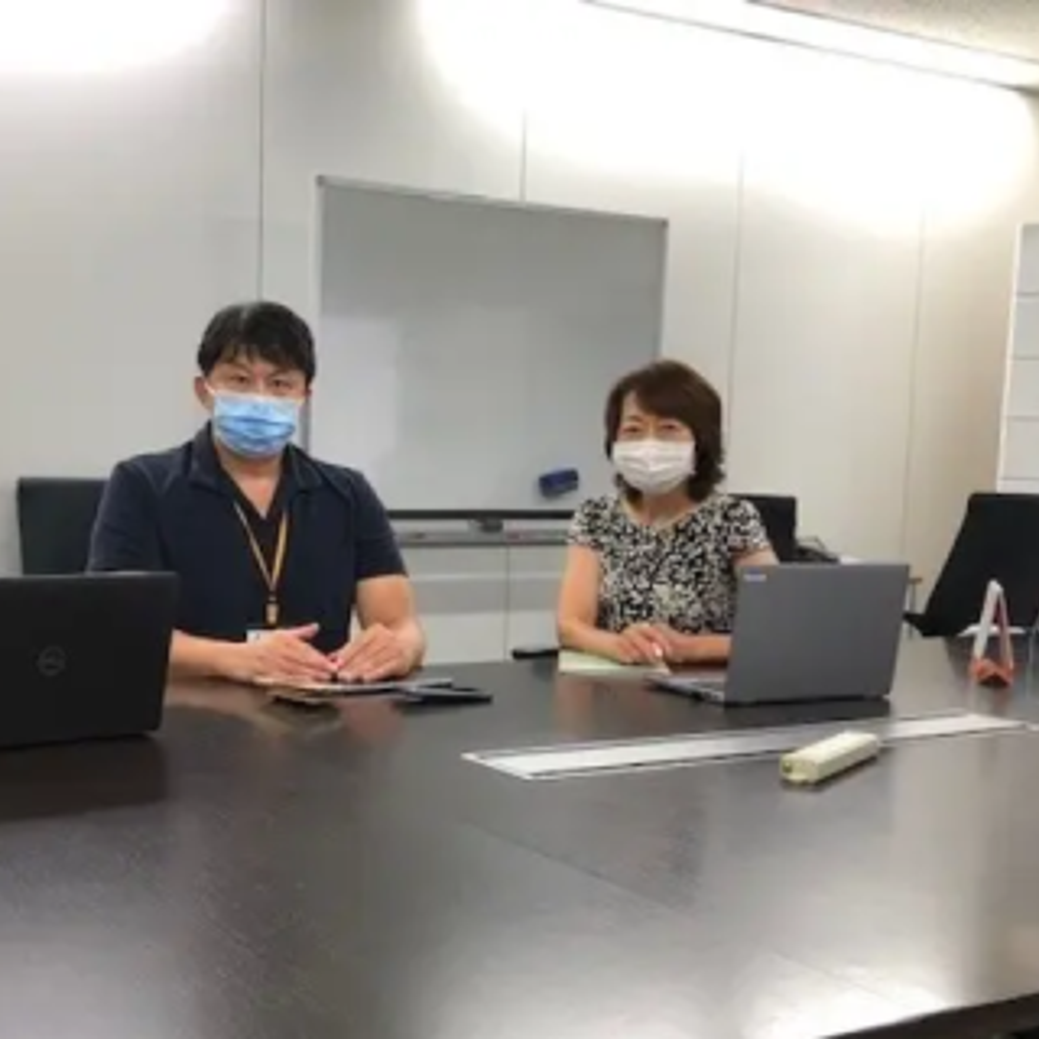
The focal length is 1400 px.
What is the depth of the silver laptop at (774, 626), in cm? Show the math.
Endpoints: (655, 683), (892, 682)
Physical size ≈ 36.0 cm
Size in the image = sqrt((892 - 655)^2 + (683 - 682)^2) = 237 px
Distance = focal length * physical size / size in the image = 1400 * 36.0 / 237 = 212.7 cm
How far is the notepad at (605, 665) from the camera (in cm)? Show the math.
Endpoints: (557, 659), (670, 673)
Physical size ≈ 19.9 cm
Size in the image = sqrt((670 - 557)^2 + (673 - 659)^2) = 114 px
Distance = focal length * physical size / size in the image = 1400 * 19.9 / 114 = 244.4 cm
